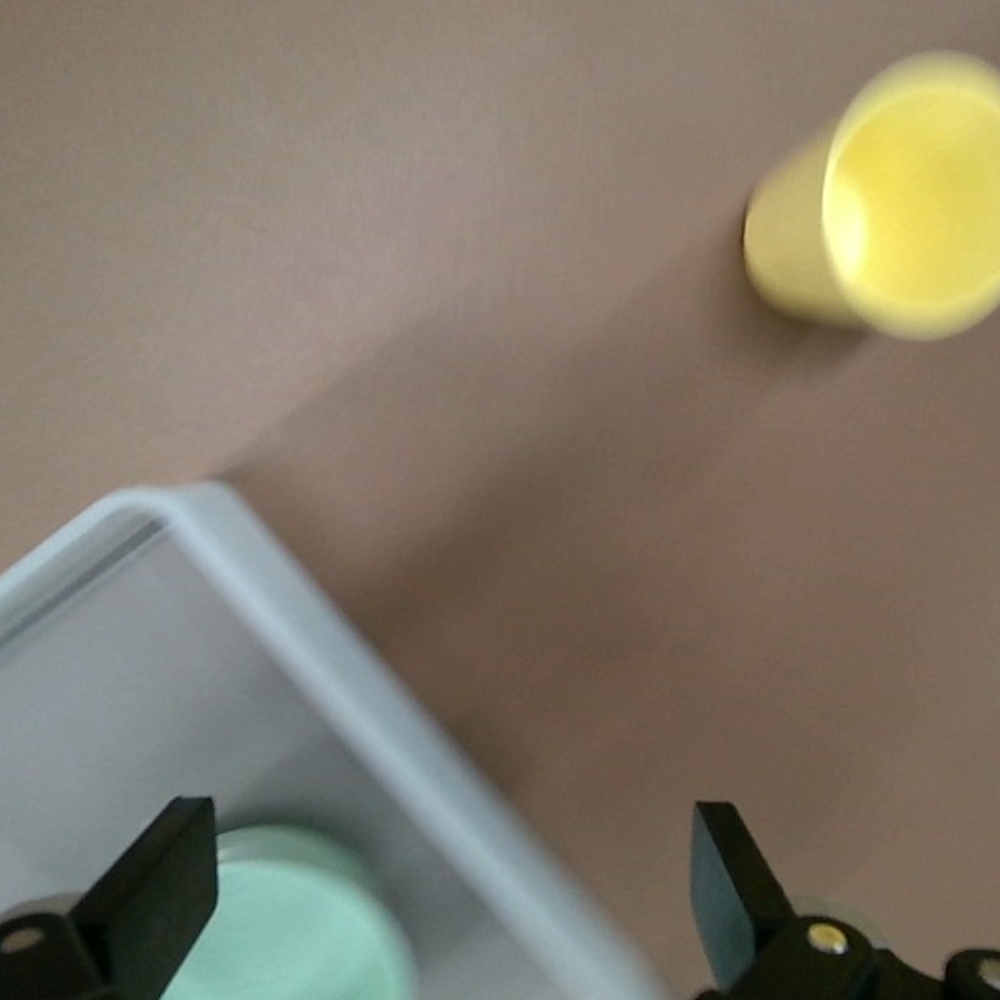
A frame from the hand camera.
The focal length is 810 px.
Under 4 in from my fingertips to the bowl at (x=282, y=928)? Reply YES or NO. NO
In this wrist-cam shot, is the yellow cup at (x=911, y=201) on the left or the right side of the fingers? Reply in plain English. From what I can see, right.
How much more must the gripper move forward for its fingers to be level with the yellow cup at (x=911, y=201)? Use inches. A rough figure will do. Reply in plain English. 6 in or so.
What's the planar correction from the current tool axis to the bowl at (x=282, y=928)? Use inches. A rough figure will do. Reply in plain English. It's 3 in left and 5 in down in the gripper's frame.
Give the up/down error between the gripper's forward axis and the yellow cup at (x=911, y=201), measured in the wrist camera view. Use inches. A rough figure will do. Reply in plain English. 6 in up in the wrist view.
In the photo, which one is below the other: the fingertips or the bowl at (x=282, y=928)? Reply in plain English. In the photo, the bowl at (x=282, y=928) is below the fingertips.
